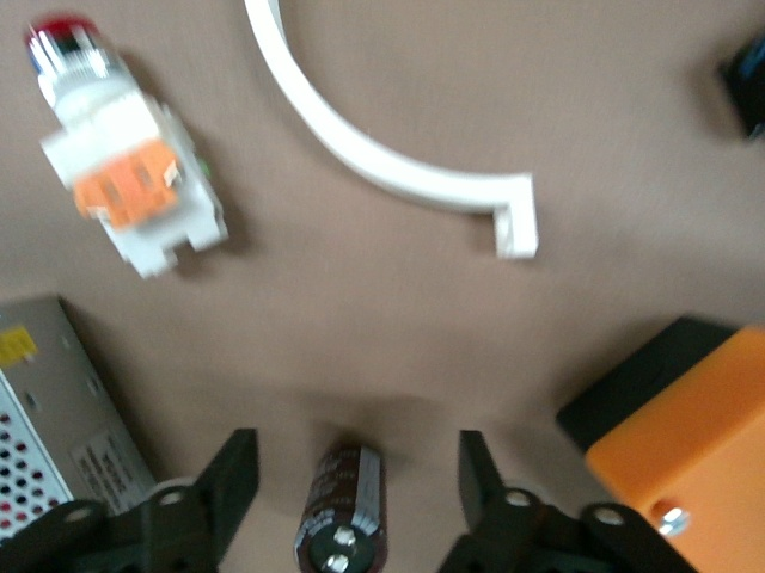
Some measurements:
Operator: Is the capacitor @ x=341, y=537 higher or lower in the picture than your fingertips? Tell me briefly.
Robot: In the picture, the capacitor @ x=341, y=537 appears lower than the fingertips.
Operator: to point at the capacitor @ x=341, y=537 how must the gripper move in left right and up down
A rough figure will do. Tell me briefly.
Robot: 0 cm left and 1 cm down.
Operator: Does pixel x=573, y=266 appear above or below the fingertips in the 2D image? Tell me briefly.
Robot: Pixel x=573, y=266 appears above the fingertips in the 2D image.
